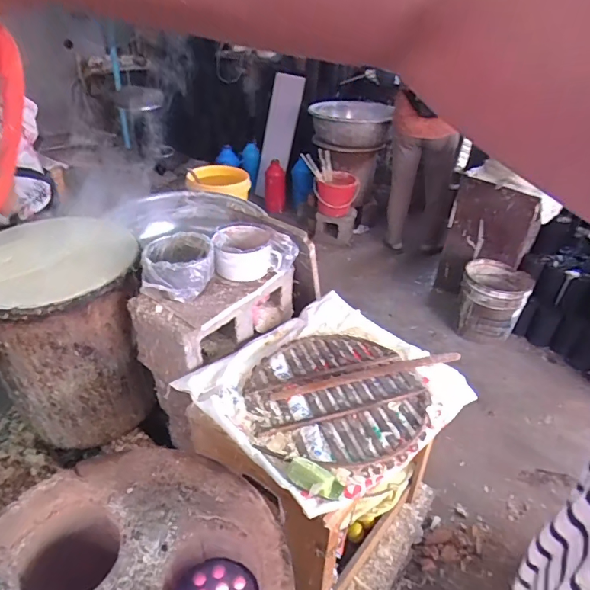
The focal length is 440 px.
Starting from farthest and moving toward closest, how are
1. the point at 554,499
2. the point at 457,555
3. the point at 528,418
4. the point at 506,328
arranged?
the point at 506,328 > the point at 528,418 > the point at 554,499 > the point at 457,555

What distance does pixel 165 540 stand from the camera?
1.684ft

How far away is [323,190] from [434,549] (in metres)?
1.880

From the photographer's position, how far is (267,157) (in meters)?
2.830

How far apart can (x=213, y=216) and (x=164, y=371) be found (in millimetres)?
819

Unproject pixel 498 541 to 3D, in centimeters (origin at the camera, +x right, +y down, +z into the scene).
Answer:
(60.5, 73.5, 130.2)

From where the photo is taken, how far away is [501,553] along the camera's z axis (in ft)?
4.170

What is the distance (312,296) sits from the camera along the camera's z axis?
1.201 metres

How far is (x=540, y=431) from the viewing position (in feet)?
5.312

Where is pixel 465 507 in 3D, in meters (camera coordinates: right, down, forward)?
(0.541, 0.675, 1.389)

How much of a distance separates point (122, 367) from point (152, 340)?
0.148 metres

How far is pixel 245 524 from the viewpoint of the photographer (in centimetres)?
52.6

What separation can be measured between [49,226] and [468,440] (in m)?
1.494

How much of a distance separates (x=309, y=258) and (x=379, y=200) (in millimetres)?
1900

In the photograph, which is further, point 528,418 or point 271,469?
point 528,418

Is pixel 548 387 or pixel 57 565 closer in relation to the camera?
pixel 57 565

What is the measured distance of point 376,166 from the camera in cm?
268.6

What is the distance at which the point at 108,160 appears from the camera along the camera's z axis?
3.501 feet

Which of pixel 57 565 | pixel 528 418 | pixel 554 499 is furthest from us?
pixel 528 418

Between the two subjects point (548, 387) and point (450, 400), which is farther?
point (548, 387)

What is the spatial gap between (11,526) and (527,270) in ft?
6.525

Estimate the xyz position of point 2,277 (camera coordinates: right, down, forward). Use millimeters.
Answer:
(-604, -37, 903)

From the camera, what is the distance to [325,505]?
69.6 centimetres
